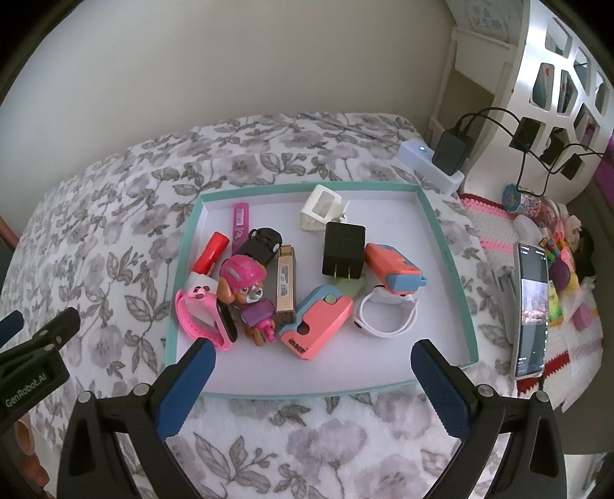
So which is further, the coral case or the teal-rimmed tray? The teal-rimmed tray
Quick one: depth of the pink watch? 201 millimeters
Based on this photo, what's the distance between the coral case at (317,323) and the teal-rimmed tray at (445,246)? 167 millimeters
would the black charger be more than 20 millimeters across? Yep
